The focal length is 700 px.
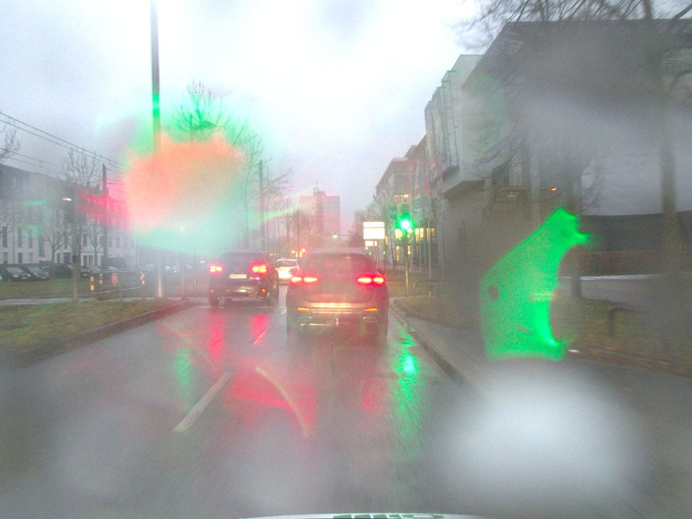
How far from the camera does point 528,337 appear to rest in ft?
37.4

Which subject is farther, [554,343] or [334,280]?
[334,280]

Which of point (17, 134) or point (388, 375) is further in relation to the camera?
point (17, 134)

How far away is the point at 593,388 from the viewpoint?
7836mm

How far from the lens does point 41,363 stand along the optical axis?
32.5 feet

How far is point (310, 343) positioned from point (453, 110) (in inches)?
312

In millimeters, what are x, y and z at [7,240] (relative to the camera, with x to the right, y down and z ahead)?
(-38810, -2042, 80324)

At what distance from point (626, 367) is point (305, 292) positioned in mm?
5277

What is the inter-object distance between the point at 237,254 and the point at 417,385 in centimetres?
958

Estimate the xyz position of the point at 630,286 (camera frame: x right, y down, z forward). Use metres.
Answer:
(10.85, 0.97, 26.51)

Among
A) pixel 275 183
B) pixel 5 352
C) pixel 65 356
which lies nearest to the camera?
pixel 5 352

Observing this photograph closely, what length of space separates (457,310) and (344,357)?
223 inches

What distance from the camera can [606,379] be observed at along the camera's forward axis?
26.5ft

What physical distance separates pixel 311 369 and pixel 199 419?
17.1 feet

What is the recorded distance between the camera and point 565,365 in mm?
9150

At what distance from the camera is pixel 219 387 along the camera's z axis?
8.01 meters

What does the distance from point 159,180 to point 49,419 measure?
1560 centimetres

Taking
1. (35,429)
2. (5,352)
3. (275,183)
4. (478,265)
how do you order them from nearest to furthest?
(35,429) → (5,352) → (478,265) → (275,183)

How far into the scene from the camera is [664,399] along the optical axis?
6.99m

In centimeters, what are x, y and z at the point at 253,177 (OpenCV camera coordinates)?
(-623, -525, 4713)

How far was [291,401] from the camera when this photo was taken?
458 inches

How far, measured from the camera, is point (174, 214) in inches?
931

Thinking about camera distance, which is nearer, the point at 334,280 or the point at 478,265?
the point at 334,280
